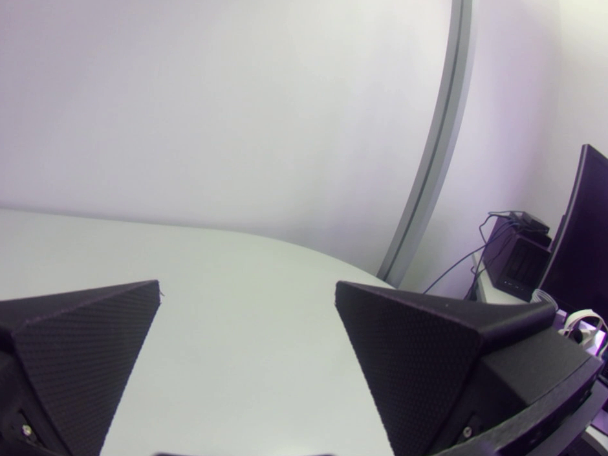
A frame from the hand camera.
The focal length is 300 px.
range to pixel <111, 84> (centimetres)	47.3
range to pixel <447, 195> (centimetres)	102.4
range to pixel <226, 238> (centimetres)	71.6
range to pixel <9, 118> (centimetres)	38.7
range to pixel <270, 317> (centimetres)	50.9
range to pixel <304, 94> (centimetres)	65.7
